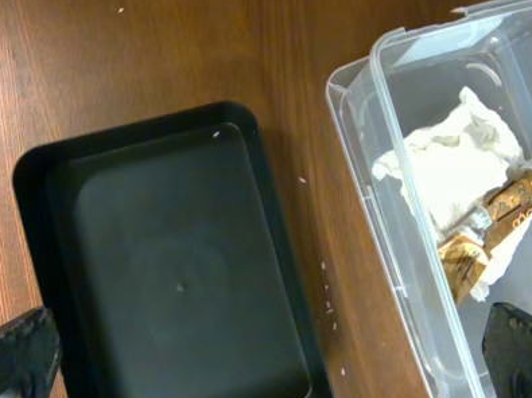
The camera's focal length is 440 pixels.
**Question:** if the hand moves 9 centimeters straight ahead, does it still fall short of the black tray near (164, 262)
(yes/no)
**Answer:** yes

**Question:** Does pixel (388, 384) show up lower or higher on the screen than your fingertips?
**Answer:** In the frame, pixel (388, 384) appears lower than the fingertips.

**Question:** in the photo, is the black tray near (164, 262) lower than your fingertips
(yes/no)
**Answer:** No.

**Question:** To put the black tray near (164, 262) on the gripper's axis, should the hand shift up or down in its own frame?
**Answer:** Move down.

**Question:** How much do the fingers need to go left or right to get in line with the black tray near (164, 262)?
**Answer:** From here, 9.3 centimeters left.

